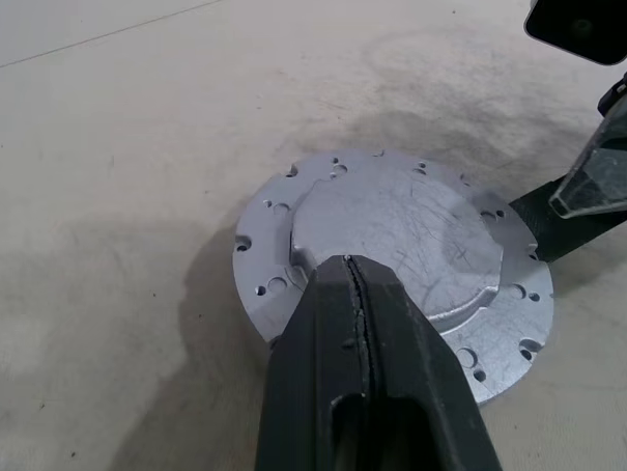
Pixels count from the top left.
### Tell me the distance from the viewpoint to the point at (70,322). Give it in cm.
13.2 cm

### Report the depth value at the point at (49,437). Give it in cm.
11.1 cm

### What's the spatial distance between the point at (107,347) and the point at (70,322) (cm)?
1.6 cm

